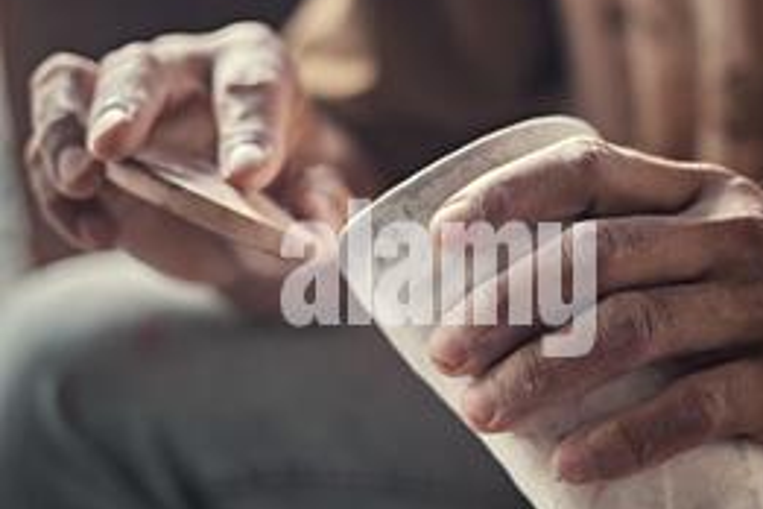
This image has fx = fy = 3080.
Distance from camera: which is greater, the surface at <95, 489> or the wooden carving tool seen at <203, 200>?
The surface at <95, 489>.
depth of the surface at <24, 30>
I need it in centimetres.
Depth: 111 cm.
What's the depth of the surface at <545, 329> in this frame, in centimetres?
The depth is 92 cm.
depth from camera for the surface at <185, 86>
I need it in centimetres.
I'd estimate 104 cm.
